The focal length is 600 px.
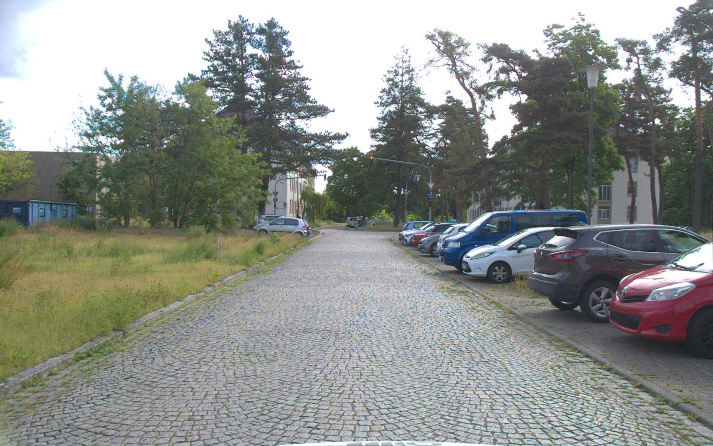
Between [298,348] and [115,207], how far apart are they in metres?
35.4

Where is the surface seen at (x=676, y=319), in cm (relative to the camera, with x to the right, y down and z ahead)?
(386, 117, 739)

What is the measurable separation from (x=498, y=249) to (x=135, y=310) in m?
10.4

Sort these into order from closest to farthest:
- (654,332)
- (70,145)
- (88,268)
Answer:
1. (654,332)
2. (88,268)
3. (70,145)

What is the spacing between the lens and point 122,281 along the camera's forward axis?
1365cm

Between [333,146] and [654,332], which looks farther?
[333,146]

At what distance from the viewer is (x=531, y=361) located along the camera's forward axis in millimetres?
6963

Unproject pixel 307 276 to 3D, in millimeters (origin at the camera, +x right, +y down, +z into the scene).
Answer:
(-1536, 1514, 16759)

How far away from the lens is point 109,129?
37.1m

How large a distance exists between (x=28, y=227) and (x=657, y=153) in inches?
2705

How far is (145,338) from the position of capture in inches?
322

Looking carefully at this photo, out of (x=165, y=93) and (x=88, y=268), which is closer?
(x=88, y=268)

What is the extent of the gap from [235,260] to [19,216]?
20.3 metres

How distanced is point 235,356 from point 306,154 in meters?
52.2

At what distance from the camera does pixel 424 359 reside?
6903 mm

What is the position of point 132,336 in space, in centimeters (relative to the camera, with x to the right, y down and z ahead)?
(-315, 153, 822)

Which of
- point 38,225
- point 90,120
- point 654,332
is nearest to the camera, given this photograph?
point 654,332

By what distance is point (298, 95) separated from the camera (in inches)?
2429

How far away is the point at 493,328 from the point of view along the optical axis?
361 inches

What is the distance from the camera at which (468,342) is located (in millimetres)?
7843

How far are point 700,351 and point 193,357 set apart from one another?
6091 mm

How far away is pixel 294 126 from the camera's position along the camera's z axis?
65.6 m

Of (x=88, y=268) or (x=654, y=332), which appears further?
(x=88, y=268)
